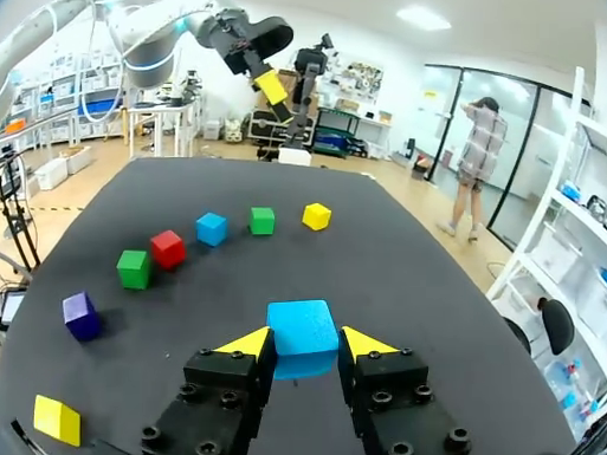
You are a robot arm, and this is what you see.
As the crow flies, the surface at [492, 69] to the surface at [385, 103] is two hundred twenty centimetres.
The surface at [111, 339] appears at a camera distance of sixteen centimetres.
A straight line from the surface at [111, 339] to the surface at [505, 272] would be one hundred sixty-seven centimetres long.
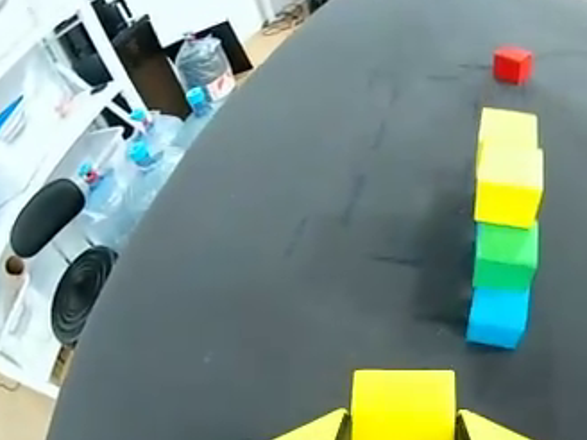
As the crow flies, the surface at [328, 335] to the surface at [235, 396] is seven centimetres.
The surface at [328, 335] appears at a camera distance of twenty-three centimetres.
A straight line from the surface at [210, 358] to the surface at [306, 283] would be nine centimetres long.
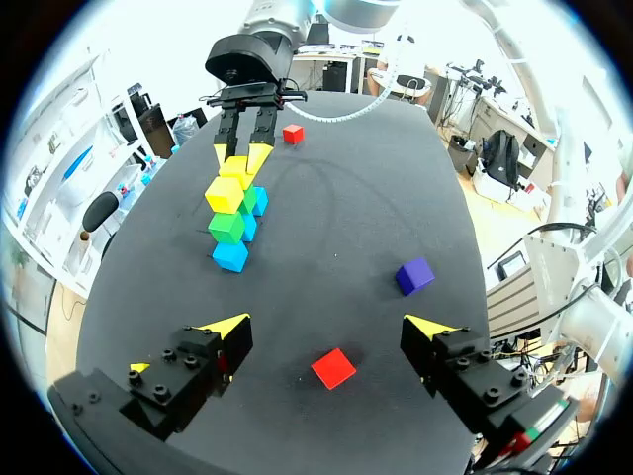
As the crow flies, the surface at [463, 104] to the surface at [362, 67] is one hundred twenty-seven centimetres.
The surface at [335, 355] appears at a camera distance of seventeen centimetres.
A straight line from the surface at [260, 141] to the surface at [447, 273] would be twenty-nine centimetres long.
